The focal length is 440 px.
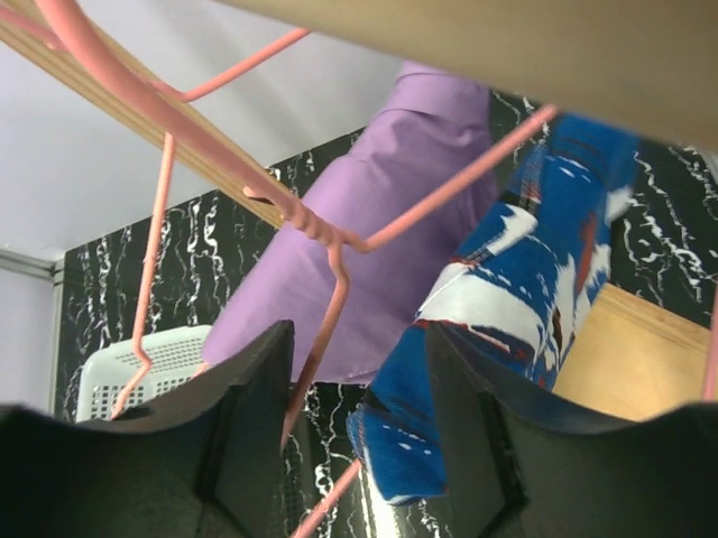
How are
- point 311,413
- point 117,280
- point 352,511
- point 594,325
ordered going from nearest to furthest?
1. point 594,325
2. point 352,511
3. point 311,413
4. point 117,280

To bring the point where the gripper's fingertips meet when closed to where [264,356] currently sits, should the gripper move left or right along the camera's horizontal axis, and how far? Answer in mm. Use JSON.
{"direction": "left", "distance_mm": 22}

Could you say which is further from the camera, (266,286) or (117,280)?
(117,280)

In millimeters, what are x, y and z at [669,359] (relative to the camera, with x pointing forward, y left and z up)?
(477, -336, -94)

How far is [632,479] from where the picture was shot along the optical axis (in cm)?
4.1

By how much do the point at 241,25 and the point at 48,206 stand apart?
51.7cm

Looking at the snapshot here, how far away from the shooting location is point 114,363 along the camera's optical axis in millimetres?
678

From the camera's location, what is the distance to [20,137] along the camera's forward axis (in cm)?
60.7

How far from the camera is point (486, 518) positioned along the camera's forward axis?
7.7 centimetres

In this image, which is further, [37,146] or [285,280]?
[37,146]

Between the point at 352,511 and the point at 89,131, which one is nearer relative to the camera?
the point at 352,511

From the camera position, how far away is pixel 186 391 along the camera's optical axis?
8.7 cm

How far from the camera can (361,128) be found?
2.396ft

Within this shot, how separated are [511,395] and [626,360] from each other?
1.622 feet

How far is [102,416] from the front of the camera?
2.162 feet

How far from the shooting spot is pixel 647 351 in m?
0.49

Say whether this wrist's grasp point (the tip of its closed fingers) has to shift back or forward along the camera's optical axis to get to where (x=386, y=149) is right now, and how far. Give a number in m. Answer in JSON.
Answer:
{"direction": "forward", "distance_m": 0.117}

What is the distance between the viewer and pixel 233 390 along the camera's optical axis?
8.6cm

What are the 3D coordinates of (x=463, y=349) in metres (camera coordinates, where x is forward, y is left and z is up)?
(0.112, -0.026, -0.019)

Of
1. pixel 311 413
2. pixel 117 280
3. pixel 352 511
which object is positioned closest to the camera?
pixel 352 511

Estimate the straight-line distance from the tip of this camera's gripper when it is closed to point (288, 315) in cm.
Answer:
15.8

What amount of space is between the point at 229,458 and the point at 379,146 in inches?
8.78

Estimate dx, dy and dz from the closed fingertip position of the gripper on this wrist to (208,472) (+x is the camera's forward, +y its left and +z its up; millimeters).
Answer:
(-83, 22, -11)

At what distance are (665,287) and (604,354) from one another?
0.11m

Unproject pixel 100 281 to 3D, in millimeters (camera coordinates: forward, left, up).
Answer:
(858, 518, -16)

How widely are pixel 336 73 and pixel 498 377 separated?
1.983 feet

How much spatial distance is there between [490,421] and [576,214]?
0.678 ft
